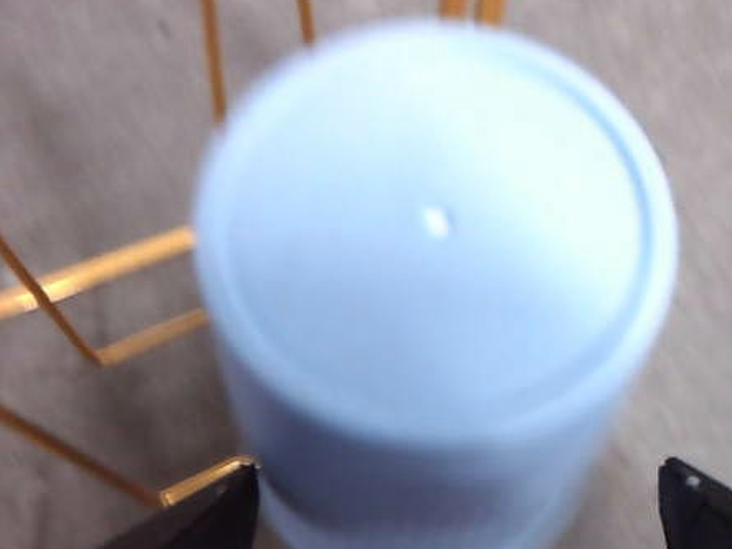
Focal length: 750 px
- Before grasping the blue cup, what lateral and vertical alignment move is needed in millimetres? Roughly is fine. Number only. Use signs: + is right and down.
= (-3, -50)
